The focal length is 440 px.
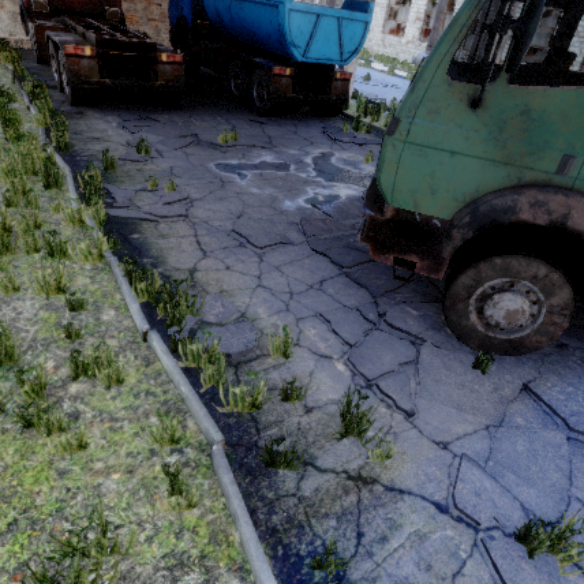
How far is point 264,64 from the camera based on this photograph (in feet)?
40.1

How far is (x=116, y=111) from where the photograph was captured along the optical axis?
1150 centimetres

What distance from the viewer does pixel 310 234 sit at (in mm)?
6815

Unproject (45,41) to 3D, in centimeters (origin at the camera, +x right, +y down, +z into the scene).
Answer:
(-662, -676, 1217)

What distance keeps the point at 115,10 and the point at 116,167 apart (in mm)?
10362

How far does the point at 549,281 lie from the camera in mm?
4211

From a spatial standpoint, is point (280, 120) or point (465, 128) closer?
point (465, 128)

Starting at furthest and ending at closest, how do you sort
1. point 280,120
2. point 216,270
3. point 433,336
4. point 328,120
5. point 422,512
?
1. point 328,120
2. point 280,120
3. point 216,270
4. point 433,336
5. point 422,512

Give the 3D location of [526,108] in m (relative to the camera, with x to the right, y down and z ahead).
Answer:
(1.92, -1.50, 3.51)

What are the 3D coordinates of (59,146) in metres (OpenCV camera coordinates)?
(-4.38, -2.75, 8.50)

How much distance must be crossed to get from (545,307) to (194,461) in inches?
144

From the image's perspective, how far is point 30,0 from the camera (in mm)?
13900

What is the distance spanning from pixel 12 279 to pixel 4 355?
1.12m

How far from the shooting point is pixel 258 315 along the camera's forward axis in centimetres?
493

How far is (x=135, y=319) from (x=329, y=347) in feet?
6.58

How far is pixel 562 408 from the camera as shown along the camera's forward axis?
4114 millimetres

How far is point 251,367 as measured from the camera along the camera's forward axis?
4.23 meters

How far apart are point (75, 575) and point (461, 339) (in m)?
4.06

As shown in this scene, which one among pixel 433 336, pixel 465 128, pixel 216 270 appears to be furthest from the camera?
pixel 216 270

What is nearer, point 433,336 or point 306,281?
point 433,336

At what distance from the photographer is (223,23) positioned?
14.5 meters

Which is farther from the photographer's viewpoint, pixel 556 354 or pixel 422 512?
pixel 556 354

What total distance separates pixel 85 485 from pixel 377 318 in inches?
131
